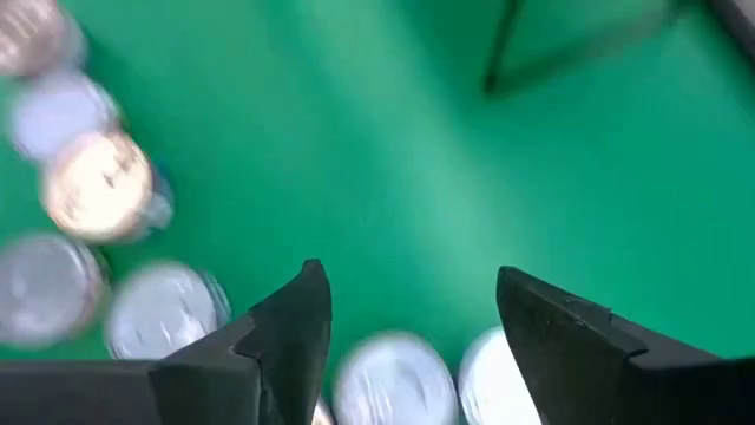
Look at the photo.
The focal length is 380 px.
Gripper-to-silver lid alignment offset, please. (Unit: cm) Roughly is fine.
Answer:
Left: 0 cm / down: 14 cm
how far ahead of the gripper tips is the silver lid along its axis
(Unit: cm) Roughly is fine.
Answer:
Approximately 11 cm
